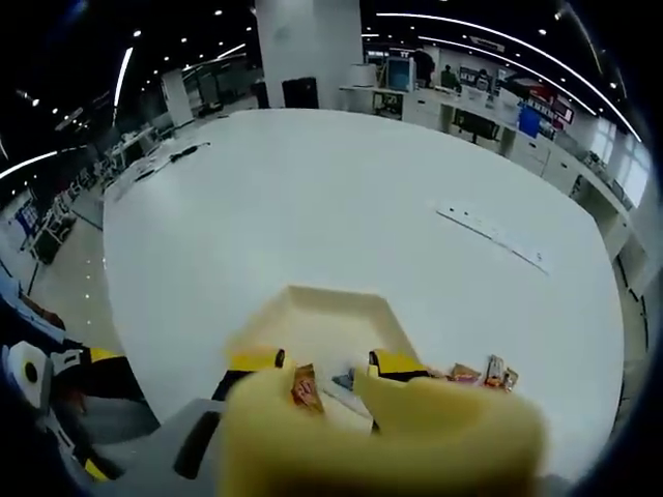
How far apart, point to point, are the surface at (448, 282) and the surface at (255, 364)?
around 28.8 cm
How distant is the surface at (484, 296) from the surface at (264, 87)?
around 358.2 cm
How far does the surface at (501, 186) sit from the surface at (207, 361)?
around 77.0 cm
